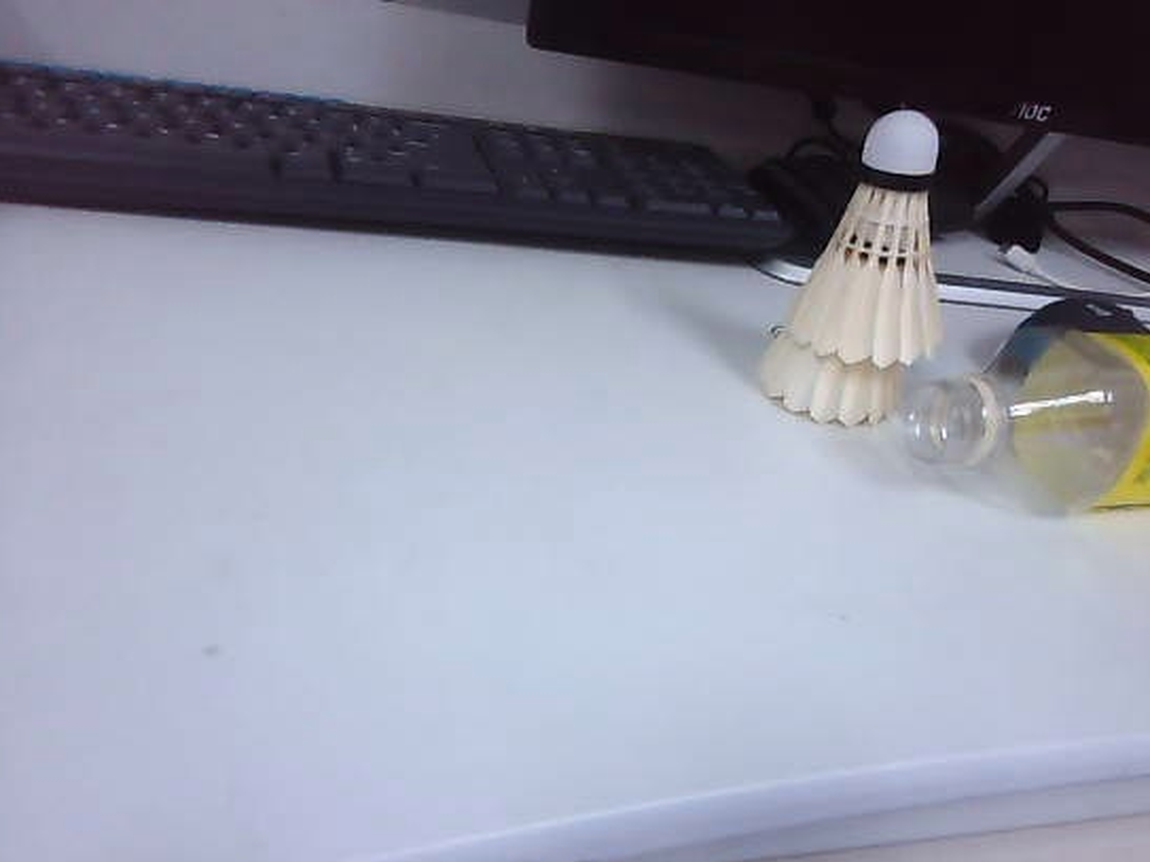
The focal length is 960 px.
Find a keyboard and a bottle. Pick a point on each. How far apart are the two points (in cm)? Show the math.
Keyboard: pixel (83, 138), depth: about 39.2 cm
Bottle: pixel (1081, 422), depth: about 33.4 cm
Offset across the image: about 39.9 cm
Depth offset = 39.2 - 33.4 = 5.8 cm
Total distance = sqrt(offset across the image^2 + depth offset^2) = sqrt(39.9^2 + 5.8^2) = 40.3 cm
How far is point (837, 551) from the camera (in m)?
0.31
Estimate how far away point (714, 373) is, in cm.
39.6
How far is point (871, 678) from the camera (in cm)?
26.4
